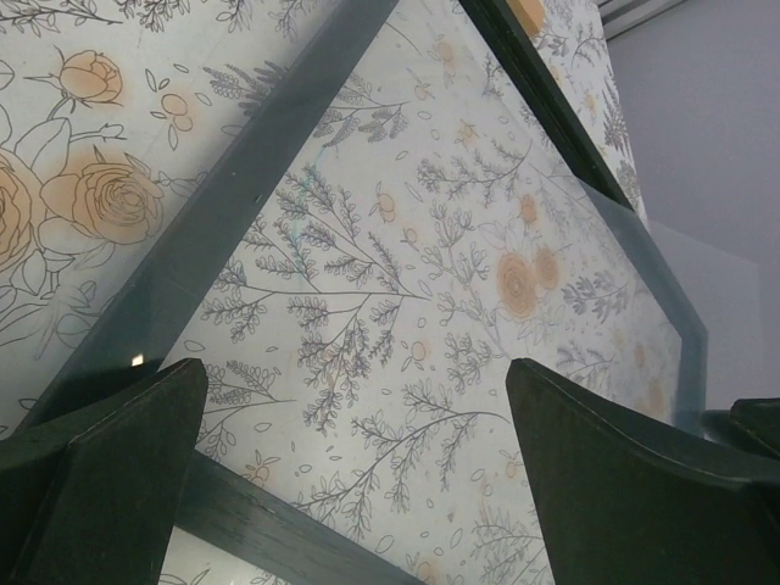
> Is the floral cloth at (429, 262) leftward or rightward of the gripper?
right
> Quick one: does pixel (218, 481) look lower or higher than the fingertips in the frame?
lower
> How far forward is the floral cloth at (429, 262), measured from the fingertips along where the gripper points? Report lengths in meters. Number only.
0.096
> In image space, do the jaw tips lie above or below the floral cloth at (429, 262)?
below
